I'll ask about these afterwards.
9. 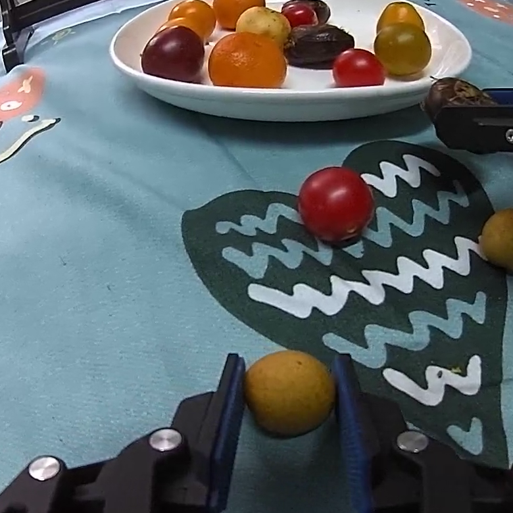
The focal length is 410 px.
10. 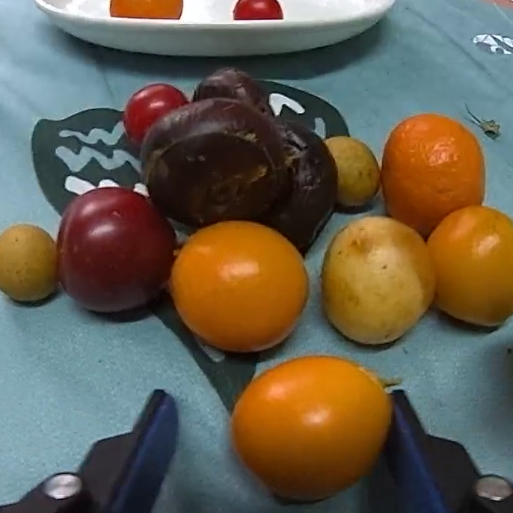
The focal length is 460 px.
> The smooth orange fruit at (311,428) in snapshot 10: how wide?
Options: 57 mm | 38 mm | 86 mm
38 mm
